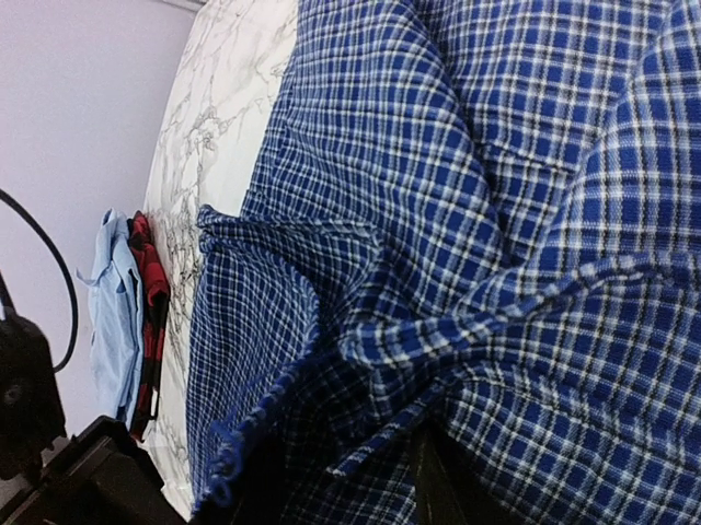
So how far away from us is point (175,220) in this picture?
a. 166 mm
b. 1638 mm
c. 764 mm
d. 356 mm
d.
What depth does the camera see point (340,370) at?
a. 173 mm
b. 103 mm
b.
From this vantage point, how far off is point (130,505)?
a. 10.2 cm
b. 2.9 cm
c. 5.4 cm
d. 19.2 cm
a.
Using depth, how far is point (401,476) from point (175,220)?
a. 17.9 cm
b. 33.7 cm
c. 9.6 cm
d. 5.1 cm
b.
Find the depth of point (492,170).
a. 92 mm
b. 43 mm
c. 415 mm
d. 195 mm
a.
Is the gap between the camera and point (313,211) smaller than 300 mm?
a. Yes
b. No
a.
